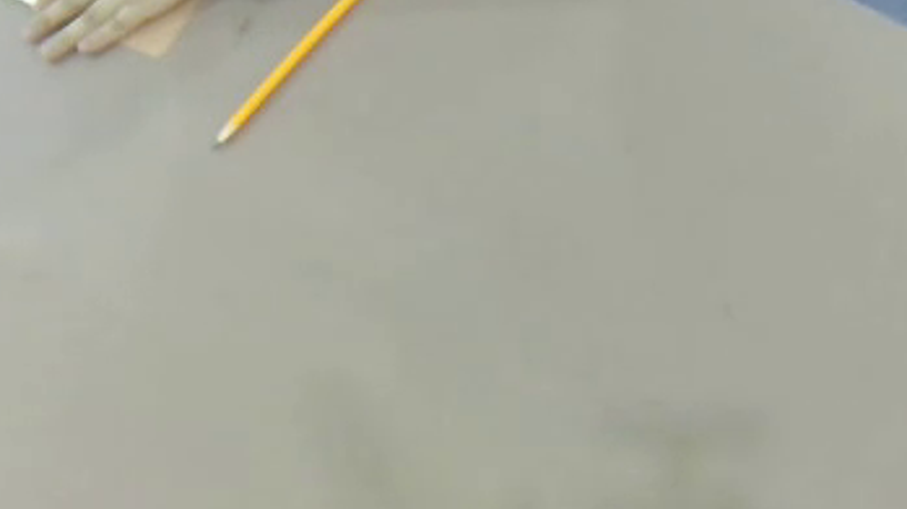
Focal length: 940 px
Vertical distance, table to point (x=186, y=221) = 0.000 m
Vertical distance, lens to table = 0.501 m
